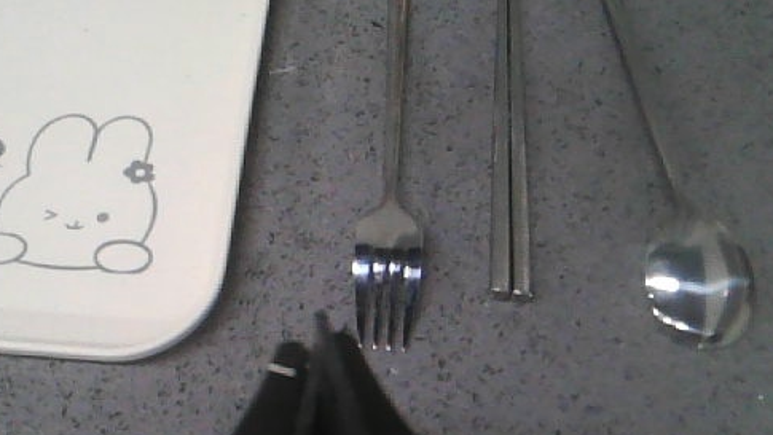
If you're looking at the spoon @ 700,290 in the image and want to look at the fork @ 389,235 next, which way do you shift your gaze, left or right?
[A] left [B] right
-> A
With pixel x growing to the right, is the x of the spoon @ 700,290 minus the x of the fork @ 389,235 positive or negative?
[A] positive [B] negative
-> A
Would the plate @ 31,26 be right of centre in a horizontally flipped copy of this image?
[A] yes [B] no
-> A
